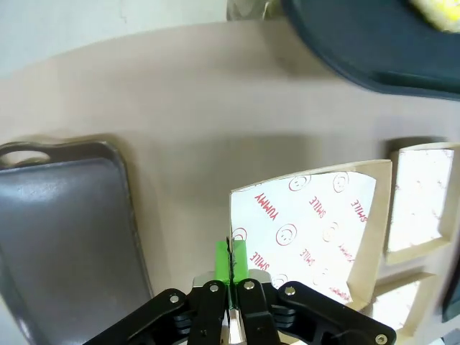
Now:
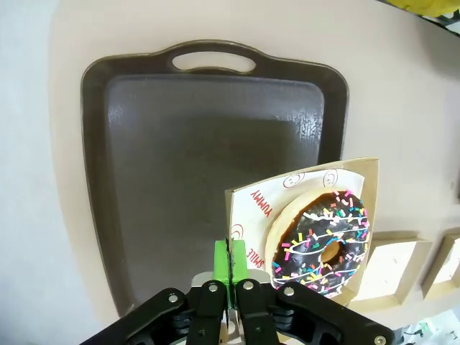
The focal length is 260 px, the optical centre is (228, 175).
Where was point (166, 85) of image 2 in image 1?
[6, 179]
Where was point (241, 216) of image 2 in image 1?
moved
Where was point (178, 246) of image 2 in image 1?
[54, 310]
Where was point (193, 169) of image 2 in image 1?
[39, 248]
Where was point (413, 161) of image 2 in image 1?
hidden
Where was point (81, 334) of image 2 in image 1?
out of view
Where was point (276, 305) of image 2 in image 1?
on the gripper
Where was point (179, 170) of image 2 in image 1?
[31, 248]
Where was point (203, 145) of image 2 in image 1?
[39, 228]
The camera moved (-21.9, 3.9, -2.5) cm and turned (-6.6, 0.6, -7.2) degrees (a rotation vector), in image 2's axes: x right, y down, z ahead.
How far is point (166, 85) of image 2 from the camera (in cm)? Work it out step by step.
In image 1: (6, 179)
Lens distortion: too large to triangulate
Estimated depth ~ 26.7 cm
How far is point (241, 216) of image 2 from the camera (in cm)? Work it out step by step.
In image 1: it moved, so can't triangulate
Estimated depth ~ 14.8 cm
